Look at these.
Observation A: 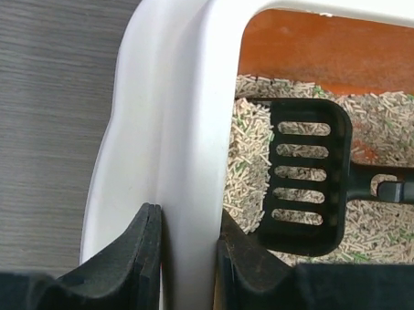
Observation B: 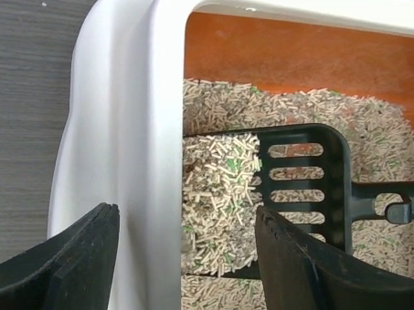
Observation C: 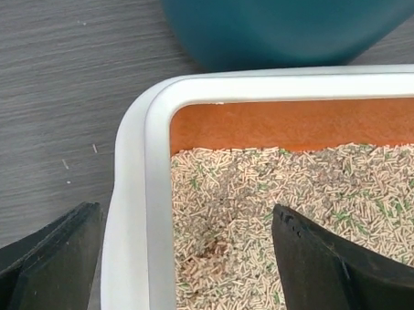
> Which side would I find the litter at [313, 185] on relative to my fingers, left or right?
right
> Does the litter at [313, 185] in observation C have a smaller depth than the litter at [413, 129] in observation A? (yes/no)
no
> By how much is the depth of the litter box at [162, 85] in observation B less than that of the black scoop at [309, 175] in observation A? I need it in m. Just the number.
0.136
